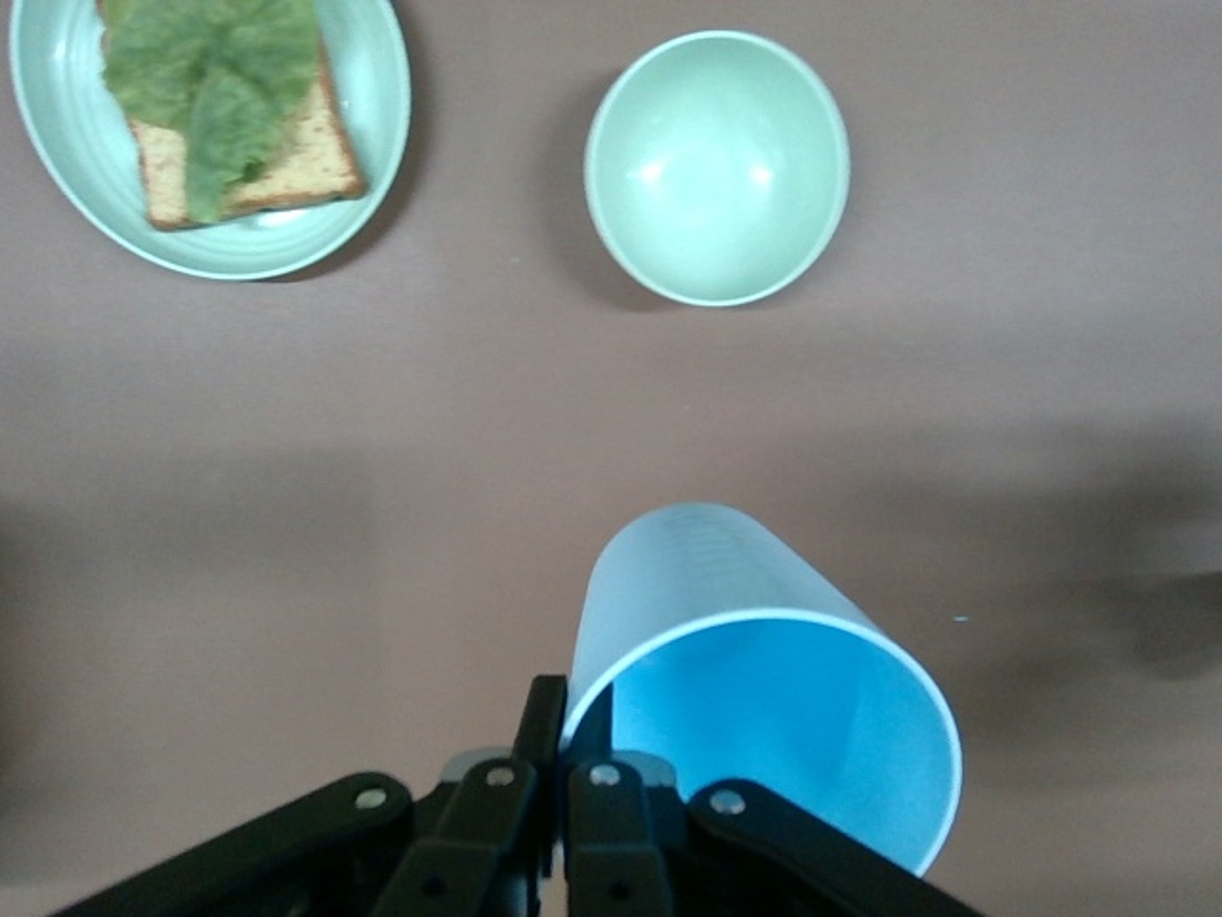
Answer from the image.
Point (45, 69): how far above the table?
approximately 1.5 cm
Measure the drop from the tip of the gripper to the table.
approximately 30.8 cm
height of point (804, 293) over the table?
approximately 0.0 cm
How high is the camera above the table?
approximately 45.5 cm
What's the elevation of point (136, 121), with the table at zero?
approximately 2.6 cm
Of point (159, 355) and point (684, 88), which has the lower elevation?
point (159, 355)
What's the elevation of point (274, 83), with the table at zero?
approximately 3.3 cm
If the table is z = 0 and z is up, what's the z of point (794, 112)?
approximately 3.6 cm
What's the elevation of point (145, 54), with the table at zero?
approximately 2.9 cm
